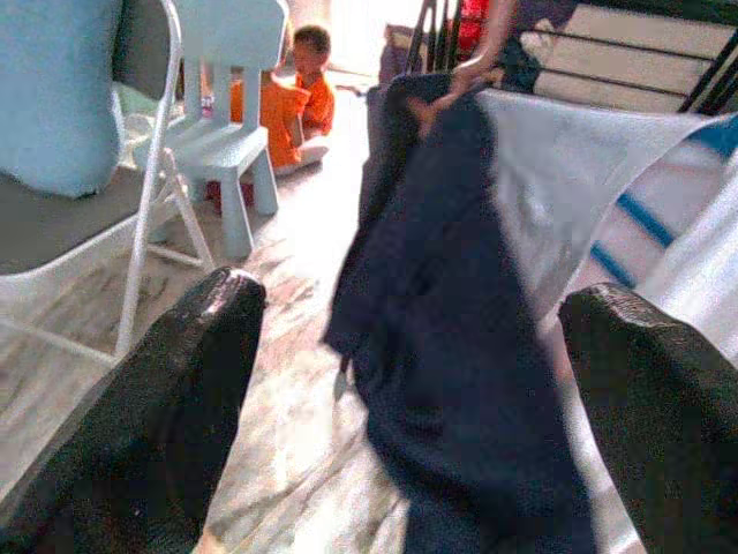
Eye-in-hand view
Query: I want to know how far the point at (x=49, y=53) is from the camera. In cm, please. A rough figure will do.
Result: About 71 centimetres.
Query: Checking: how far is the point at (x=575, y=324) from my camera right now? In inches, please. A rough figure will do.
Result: About 4 inches.
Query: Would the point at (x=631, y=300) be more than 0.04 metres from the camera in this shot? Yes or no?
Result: Yes.
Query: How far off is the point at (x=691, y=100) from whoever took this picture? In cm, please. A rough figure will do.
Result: About 96 centimetres.
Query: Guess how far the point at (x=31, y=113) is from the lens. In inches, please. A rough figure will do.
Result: About 29 inches.
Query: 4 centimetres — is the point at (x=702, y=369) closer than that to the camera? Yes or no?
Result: No.
